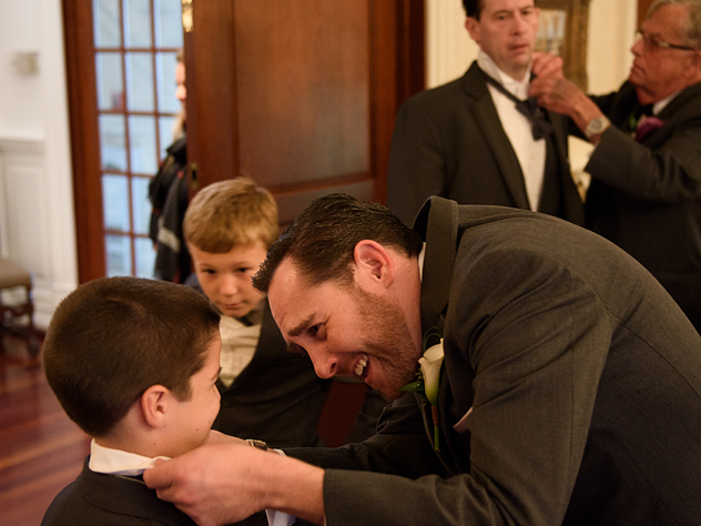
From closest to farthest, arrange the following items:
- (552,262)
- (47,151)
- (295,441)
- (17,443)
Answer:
(552,262) < (295,441) < (17,443) < (47,151)

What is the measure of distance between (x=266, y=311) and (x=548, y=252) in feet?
3.34

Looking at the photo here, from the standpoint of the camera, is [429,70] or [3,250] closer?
[429,70]

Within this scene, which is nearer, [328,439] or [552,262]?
[552,262]

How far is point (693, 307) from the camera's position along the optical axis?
298cm

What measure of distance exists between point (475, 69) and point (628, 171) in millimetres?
588

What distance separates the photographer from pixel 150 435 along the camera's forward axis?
1.28m

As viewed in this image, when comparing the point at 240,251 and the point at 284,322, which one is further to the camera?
the point at 240,251

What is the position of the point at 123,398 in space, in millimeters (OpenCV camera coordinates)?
(-306, 184, 1243)

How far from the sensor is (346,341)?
1.36m

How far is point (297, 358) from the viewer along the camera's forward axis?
2073 millimetres

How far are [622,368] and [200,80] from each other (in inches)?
81.2

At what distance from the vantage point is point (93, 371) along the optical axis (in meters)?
1.23

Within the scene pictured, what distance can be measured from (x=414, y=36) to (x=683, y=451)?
2.77 metres

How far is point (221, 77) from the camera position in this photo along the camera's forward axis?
10.00 ft

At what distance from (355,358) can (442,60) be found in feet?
8.45

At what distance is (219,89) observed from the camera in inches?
120

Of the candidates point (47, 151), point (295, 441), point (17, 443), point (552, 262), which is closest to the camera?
point (552, 262)

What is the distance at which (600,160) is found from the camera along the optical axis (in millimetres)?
2808

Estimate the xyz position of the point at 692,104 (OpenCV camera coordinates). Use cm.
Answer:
(113, -52, 296)

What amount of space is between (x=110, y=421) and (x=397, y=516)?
0.42m

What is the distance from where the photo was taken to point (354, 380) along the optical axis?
1853 mm

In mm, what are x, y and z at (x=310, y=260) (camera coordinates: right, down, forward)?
(-60, -4, 1354)
